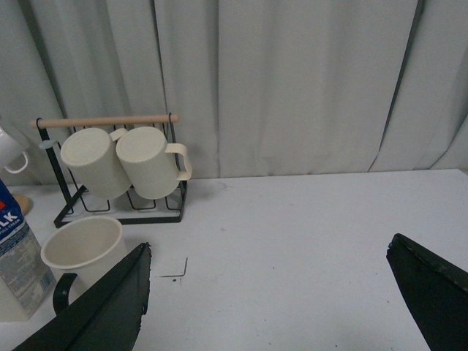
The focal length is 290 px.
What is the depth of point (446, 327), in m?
0.08
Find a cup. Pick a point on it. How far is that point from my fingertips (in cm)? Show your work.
Where the fingertips would meet: at (257, 244), depth: about 10.0 cm
Cup: at (145, 153), depth: about 42.3 cm
Forward = object depth - fingertip depth = 42.3 - 10.0 = 32.3 cm
Right of the fingertips: about -13.8 cm
Down from the fingertips: about -5.9 cm
Total distance = sqrt(forward^2 + right^2 + down^2) = sqrt(32.3^2 + (-13.8)^2 + (-5.9)^2) = 35.6 cm
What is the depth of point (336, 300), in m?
0.38
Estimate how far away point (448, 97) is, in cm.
54.2
